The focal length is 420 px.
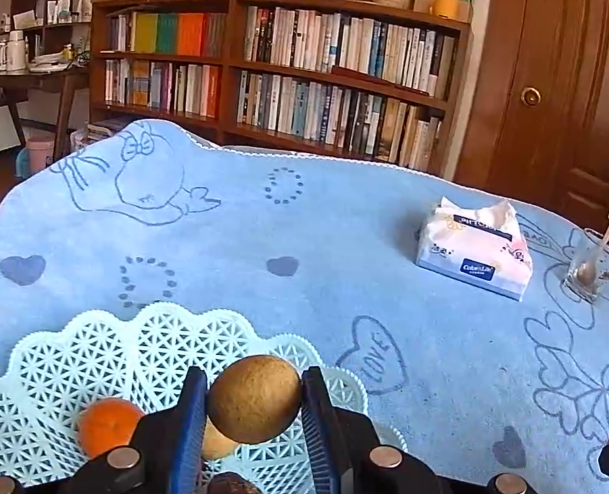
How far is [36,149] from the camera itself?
207.2 cm

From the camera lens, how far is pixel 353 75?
1.30 metres

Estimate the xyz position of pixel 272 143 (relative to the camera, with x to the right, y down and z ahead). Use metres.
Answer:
(-0.115, -0.386, 1.513)

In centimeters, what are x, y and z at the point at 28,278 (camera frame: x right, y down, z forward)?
(-18.7, 1.9, 23.7)

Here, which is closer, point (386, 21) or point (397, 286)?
point (397, 286)

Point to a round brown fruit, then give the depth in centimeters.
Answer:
[254, 398], 10.7 centimeters

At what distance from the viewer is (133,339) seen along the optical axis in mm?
223

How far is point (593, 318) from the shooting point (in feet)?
1.36

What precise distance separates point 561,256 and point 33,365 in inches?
25.09

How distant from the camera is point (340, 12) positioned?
4.131ft

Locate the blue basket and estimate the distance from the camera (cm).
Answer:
(53, 372), 18.8 cm

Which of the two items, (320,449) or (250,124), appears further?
(250,124)

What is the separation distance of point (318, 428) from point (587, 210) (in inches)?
62.67

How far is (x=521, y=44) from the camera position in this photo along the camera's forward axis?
118.8 cm

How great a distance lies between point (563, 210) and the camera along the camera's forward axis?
132.0 centimetres

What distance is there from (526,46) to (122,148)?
4.586ft

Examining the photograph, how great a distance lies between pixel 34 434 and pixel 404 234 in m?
0.42

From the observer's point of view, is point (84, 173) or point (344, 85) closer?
point (84, 173)

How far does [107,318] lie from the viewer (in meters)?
0.21
